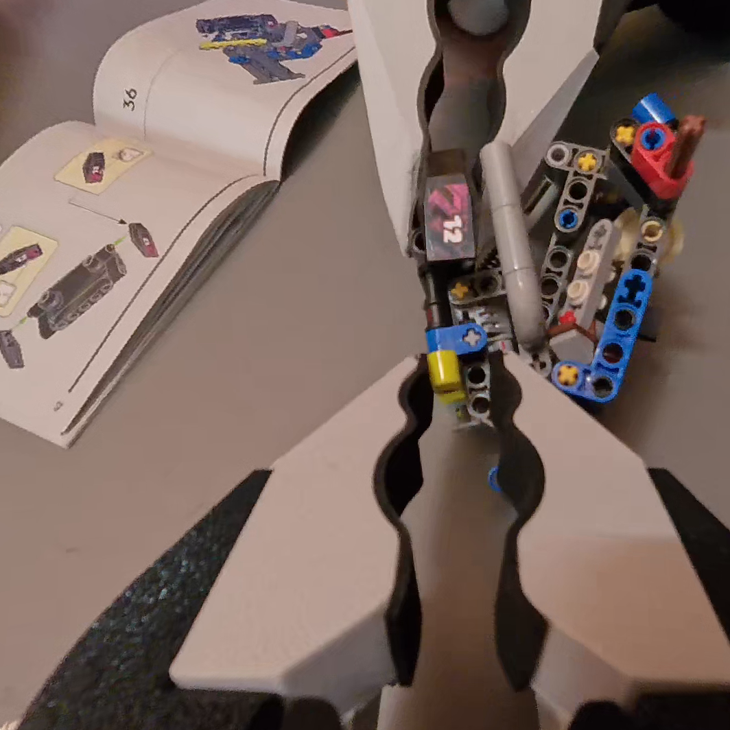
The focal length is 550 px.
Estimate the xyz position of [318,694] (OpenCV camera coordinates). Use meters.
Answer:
(-0.005, 0.039, 0.063)

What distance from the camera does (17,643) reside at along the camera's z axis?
0.171m

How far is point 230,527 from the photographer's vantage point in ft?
0.283

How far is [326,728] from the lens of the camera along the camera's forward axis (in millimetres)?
56

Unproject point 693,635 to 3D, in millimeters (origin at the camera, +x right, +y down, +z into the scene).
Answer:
(41, 34, 60)

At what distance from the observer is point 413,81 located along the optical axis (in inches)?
5.83

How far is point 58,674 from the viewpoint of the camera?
0.221 ft

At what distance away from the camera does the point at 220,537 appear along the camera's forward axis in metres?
0.084

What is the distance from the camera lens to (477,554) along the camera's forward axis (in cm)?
15.4

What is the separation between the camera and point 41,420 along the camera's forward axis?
0.691ft

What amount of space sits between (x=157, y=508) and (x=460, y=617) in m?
0.102

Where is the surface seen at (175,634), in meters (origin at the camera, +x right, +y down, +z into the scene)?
(-0.023, 0.034, 0.070)

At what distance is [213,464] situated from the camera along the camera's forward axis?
0.190 m
